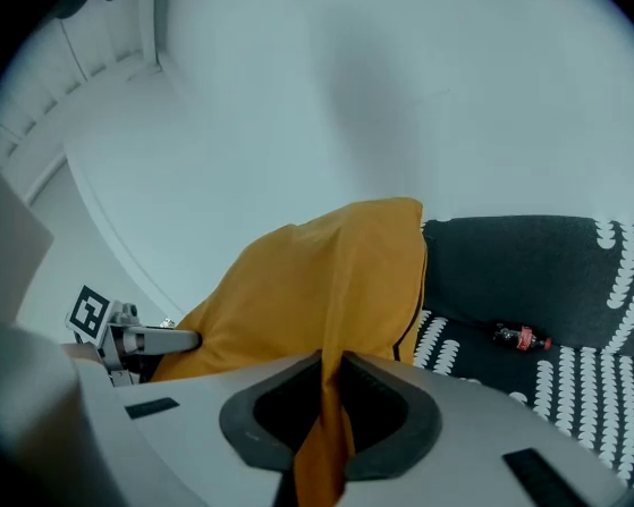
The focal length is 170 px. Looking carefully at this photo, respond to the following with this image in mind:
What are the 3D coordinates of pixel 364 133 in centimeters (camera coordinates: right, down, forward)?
(12.4, -33.4, 41.2)

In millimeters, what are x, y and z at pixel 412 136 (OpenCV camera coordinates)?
(217, -281, 328)

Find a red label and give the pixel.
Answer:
(521,337)

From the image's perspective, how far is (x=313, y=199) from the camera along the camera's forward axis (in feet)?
2.462

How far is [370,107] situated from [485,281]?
1.728ft

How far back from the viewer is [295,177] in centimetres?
76.3

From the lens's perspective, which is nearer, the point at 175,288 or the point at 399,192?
the point at 399,192

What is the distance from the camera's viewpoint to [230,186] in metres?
1.050

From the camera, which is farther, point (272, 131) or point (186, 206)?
point (186, 206)

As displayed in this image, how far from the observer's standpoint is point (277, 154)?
759 millimetres

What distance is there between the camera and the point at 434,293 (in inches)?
17.38

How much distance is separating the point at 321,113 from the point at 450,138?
1.257 ft

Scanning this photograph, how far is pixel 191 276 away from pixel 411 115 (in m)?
1.419

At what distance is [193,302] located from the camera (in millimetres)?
1086

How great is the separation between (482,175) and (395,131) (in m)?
0.227

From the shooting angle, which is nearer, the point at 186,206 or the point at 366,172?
the point at 366,172

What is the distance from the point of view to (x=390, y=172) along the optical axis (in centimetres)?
43.4

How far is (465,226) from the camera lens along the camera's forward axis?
33.0 centimetres
